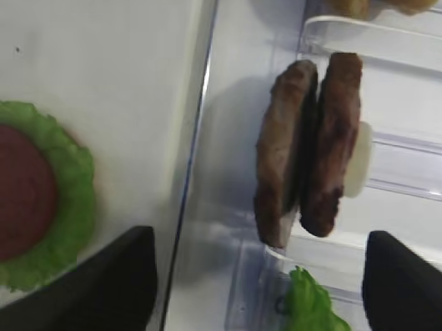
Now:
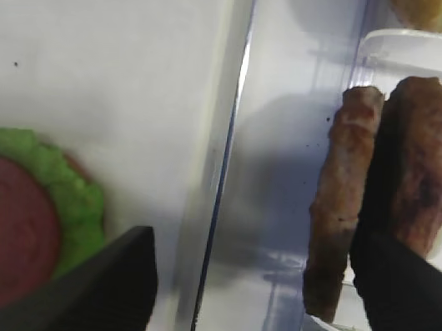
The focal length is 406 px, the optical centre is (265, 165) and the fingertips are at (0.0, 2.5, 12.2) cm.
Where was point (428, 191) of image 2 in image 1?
[339, 127]
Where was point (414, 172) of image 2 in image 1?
[330, 114]
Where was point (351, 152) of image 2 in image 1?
[285, 101]
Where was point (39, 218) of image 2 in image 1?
[38, 177]
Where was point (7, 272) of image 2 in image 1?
[9, 223]
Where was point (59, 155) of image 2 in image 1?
[56, 125]
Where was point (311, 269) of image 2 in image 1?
[259, 193]
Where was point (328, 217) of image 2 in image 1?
[268, 149]
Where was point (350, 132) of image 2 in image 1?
[285, 88]
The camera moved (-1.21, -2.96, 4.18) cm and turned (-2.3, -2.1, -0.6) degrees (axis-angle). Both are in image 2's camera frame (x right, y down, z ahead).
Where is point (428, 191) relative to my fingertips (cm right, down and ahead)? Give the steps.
Same point in image 1: (339, 127)
Lens distortion: small
Without the rotation = (339, 127) rotated by (2.3, 2.1, 0.6) degrees = (355, 111)
Parallax in y = 111 - 191 = -80 px
Pixels from centre = 111 - 165 = -54 px
Depth = (focal length × move down - pixels from centre × move ahead) / parallax = (406 × (-2.96) - (-54) × 4.18) / (-80) = (-1201.76 - (-225.72)) / (-80) = -976.04 / (-80) = 12.2 cm
Right of the camera = (x - centre x) × depth / focal length = (428 - 265) × 12.2 / 406 = 4.9 cm
Down from the camera = (y - centre y) × depth / focal length = (191 - 165) × 12.2 / 406 = 0.8 cm
From the fingertips = (right, down, depth) - fingertips = (4.9, 0.8, 12.2) - (0.0, 2.5, 12.2) = (4.9, -1.7, 0.0) cm
Is that point where the fingertips would close? maybe
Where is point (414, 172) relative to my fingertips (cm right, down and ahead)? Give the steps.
Same point in image 1: (330, 114)
Lens distortion: small
Without the rotation = (330, 114) rotated by (2.3, 2.1, 0.6) degrees = (346, 98)
Parallax in y = 98 - 172 = -74 px
Pixels from centre = 98 - 165 = -67 px
Depth = (focal length × move down - pixels from centre × move ahead) / parallax = (406 × (-2.96) - (-67) × 4.18) / (-74) = (-1201.76 - (-280.06)) / (-74) = -921.7 / (-74) = 12.5 cm
Right of the camera = (x - centre x) × depth / focal length = (414 - 265) × 12.5 / 406 = 4.6 cm
Down from the camera = (y - centre y) × depth / focal length = (172 - 165) × 12.5 / 406 = 0.2 cm
From the fingertips = (right, down, depth) - fingertips = (4.6, 0.2, 12.5) - (0.0, 2.5, 12.2) = (4.6, -2.3, 0.3) cm
Is that point where the fingertips would close? no
